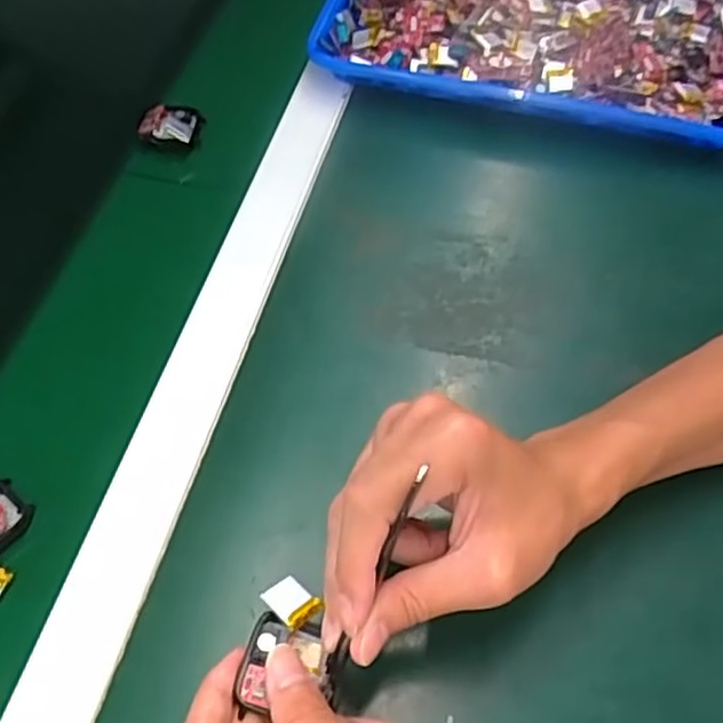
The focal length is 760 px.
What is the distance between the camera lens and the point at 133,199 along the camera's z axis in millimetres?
544

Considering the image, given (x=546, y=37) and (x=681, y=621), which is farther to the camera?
(x=546, y=37)

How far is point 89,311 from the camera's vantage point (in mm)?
548

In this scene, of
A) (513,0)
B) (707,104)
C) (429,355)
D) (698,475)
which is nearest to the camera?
(698,475)

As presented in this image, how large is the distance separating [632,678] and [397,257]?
0.916ft

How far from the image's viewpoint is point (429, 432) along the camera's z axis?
0.972 ft

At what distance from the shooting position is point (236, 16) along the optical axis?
2.835 feet

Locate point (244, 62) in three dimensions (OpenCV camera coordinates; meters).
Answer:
(-0.138, -0.349, 0.917)

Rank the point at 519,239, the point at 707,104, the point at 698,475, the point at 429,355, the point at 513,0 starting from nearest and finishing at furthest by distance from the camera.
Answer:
the point at 698,475, the point at 429,355, the point at 519,239, the point at 707,104, the point at 513,0

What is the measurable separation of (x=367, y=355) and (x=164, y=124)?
234mm

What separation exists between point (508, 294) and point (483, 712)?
0.25 meters

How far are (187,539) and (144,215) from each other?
0.840 ft

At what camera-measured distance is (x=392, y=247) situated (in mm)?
497

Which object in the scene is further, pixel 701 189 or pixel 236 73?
pixel 236 73

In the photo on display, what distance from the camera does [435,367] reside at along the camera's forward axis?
45.0 centimetres

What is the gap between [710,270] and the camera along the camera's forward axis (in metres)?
0.49

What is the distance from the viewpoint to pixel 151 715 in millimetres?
339

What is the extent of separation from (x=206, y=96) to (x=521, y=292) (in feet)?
2.02

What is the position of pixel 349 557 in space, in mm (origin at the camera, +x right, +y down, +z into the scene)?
(-4, 73, 278)

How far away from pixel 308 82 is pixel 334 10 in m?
0.07

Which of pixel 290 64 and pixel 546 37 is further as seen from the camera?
pixel 290 64

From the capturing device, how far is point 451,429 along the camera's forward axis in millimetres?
293

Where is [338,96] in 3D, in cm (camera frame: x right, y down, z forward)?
(-1.8, -20.0, 59.1)
